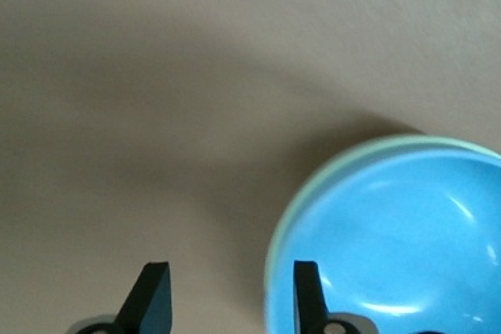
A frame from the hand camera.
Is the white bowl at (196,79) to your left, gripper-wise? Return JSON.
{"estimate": null}
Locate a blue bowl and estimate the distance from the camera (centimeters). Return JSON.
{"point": [432, 255], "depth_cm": 26}
